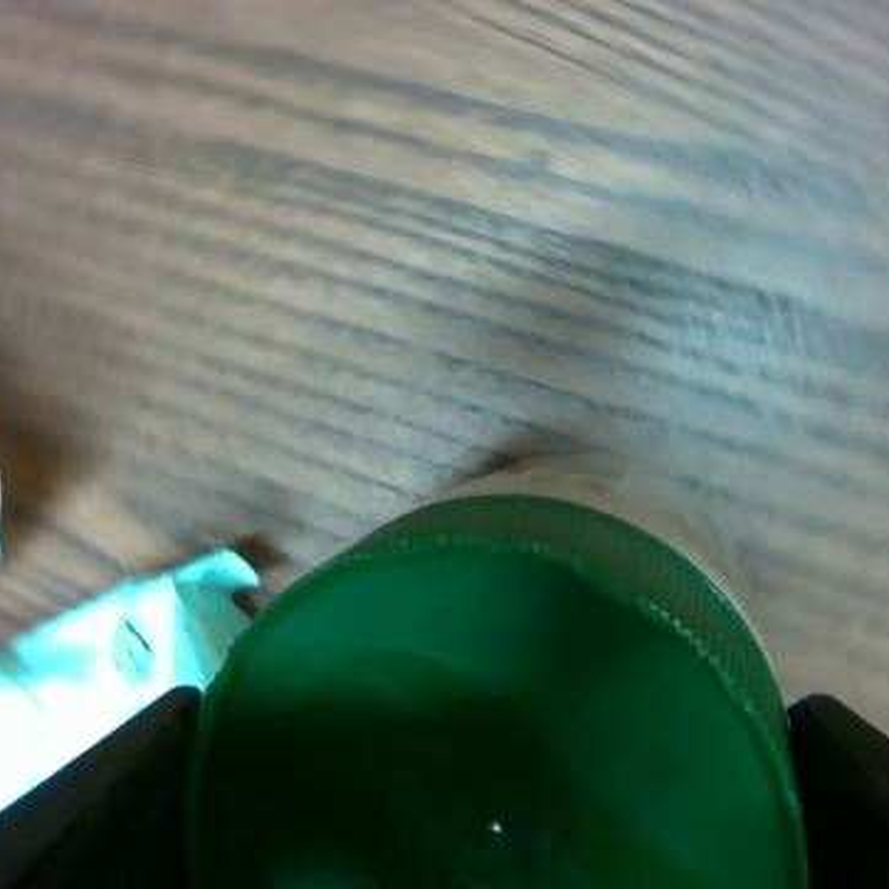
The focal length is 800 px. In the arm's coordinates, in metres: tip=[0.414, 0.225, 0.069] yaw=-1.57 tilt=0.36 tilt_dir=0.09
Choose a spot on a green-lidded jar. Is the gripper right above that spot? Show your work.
Green-lidded jar: pixel (495, 705)
Where the gripper would land: (522, 735)
Error right in the image ≈ -0.002 m
Error up in the image ≈ 0.012 m
Image right, in the arm's axes = (cos(yaw), sin(yaw)) = (cos(-1.57), sin(-1.57)) = (0.001, -1.000)
Image up, in the arm's axes = (-sin(yaw), cos(yaw)) = (1.000, 0.001)
Move = error right * image right + error up * image up = -0.002 * (0.001, -1.000) + 0.012 * (1.000, 0.001) = (0.012, 0.002) m
New position = tip + move = (0.414, 0.225) + (0.012, 0.002) = (0.426, 0.227) m
Distance to move = sqrt(0.012^2 + 0.002^2) = 0.012 m
Lined up (within 0.02 m)? 0.012 < 0.02, so yes
